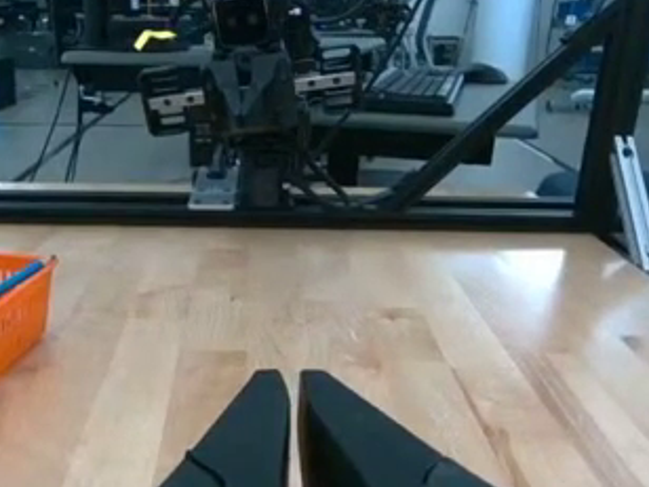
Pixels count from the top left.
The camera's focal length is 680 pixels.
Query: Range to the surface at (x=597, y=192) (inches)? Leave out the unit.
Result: 30.5
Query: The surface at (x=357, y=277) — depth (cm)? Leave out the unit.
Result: 62.8
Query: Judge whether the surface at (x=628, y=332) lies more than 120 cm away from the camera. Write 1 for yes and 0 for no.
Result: 0
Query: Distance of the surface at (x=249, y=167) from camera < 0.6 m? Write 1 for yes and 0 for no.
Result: 0
